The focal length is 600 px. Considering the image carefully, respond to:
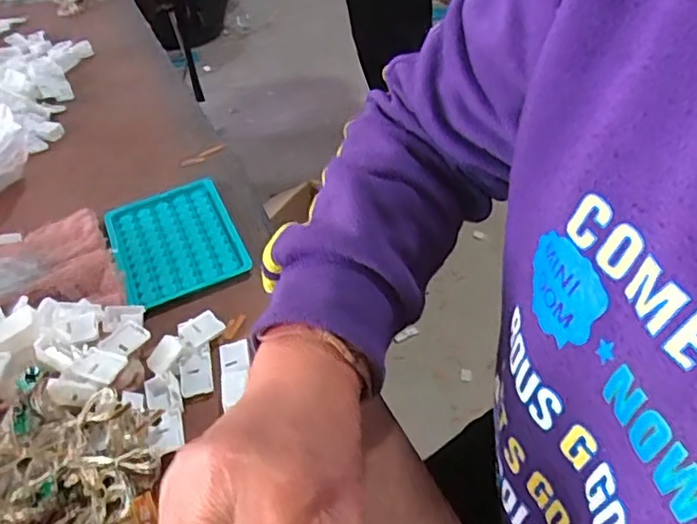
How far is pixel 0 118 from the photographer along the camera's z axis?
0.54m

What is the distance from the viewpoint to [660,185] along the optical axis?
203 millimetres

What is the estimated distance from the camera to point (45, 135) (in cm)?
63.2

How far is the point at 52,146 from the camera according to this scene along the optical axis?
0.63 meters

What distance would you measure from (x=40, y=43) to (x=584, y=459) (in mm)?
817

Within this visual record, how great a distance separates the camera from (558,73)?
23.7 centimetres

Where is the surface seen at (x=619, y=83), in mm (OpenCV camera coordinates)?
(98, -64, 217)

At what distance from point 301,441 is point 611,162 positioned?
15.2cm

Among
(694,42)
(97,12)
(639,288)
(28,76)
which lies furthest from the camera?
(97,12)

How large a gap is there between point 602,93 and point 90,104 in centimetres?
61.6

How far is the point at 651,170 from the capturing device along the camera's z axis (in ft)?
0.68

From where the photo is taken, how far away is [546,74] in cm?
24.2

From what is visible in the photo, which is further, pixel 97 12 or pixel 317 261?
pixel 97 12

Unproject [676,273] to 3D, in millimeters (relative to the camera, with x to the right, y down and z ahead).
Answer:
(107, 4, 197)

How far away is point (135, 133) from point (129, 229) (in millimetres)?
166

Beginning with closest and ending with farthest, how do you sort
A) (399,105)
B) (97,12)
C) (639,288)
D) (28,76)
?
(639,288) < (399,105) < (28,76) < (97,12)

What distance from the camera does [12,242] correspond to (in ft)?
1.64

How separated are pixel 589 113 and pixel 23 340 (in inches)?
13.32

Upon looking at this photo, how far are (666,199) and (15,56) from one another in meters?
0.80

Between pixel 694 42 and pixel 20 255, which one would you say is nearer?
pixel 694 42

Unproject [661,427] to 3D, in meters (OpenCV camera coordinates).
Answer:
(0.107, 0.057, 0.207)

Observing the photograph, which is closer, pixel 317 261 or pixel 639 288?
pixel 639 288

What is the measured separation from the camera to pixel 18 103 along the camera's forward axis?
64.9 centimetres
